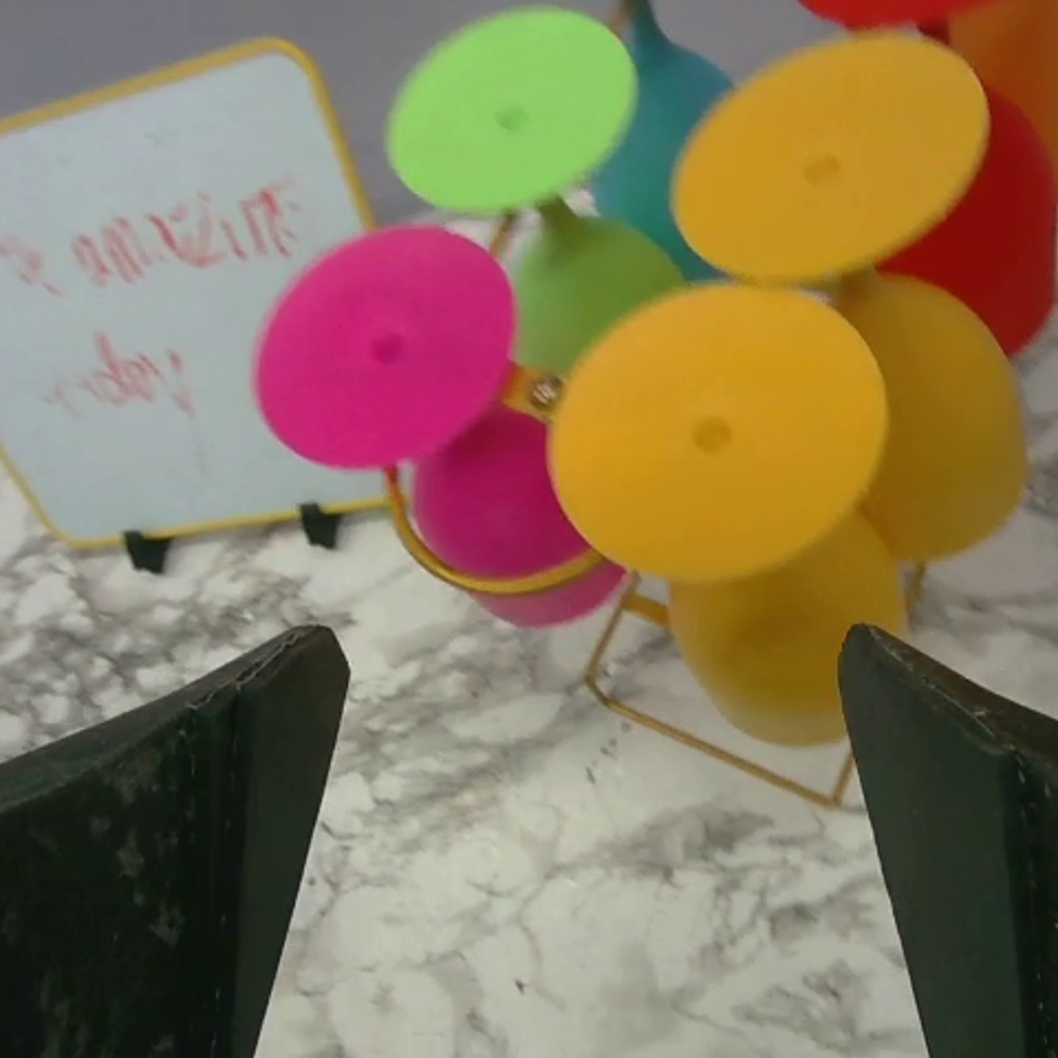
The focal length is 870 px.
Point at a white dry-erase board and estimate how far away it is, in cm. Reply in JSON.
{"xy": [106, 241], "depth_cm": 52.6}
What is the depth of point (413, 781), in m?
0.549
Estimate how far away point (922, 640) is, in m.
0.495
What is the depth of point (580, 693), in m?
0.539
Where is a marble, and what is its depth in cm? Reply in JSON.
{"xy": [541, 880], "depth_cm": 50.6}
